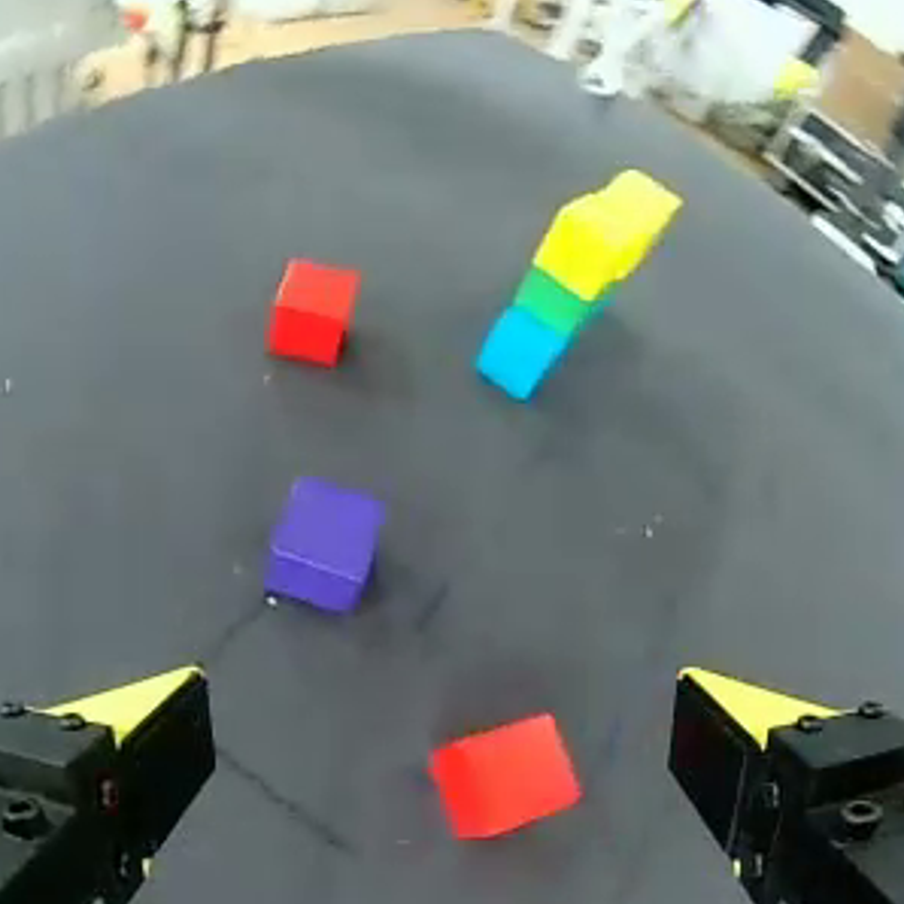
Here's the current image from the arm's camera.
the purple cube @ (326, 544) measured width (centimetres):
3.1
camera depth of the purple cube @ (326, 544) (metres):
0.190
